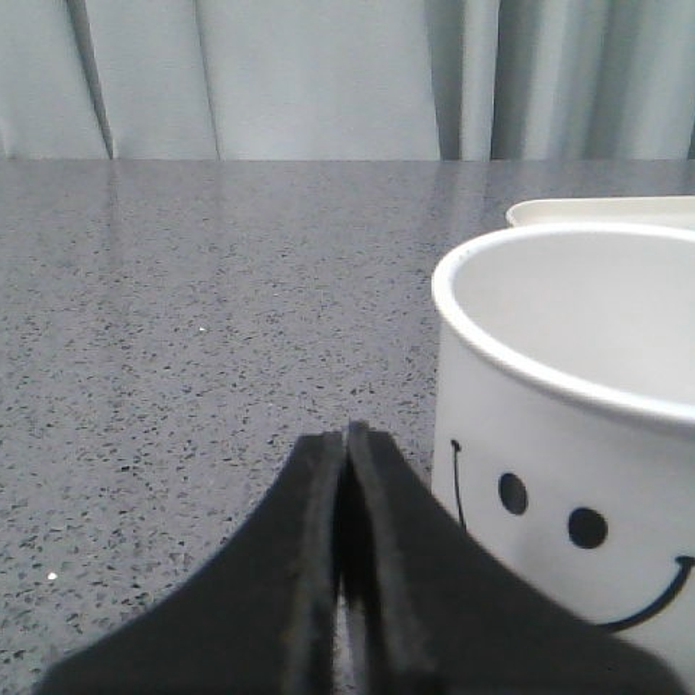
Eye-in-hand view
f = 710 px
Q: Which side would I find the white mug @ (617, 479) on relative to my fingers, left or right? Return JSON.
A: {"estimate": "right"}
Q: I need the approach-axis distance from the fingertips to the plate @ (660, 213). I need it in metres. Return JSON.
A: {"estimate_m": 0.35}
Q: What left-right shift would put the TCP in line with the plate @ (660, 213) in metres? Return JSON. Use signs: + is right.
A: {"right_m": 0.20}
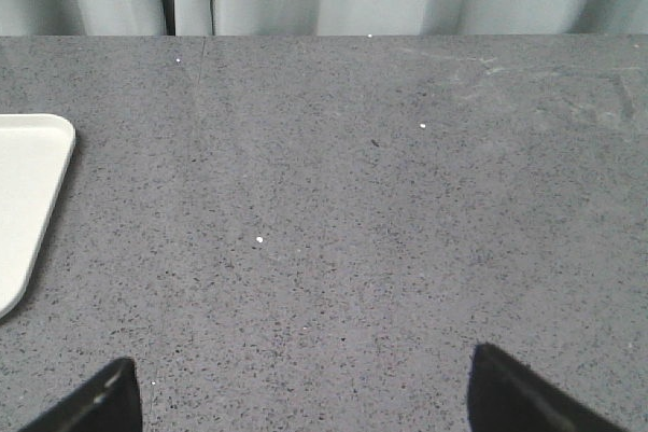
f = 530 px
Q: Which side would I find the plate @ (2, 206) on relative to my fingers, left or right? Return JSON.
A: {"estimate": "left"}
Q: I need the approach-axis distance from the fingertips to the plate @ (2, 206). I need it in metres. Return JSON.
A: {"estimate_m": 0.30}
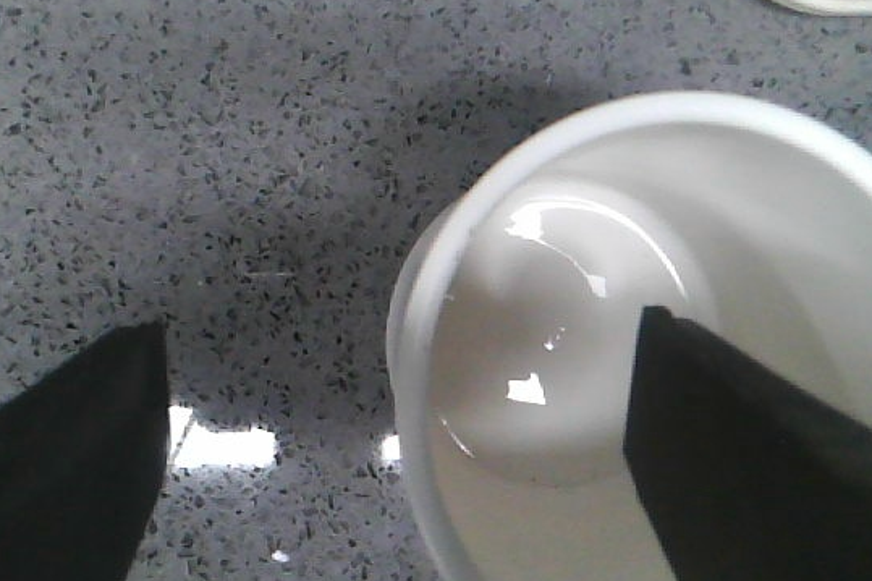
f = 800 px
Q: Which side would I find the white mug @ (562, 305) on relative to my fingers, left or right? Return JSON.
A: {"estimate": "right"}
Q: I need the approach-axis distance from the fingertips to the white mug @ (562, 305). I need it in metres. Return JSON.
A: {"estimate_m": 0.09}
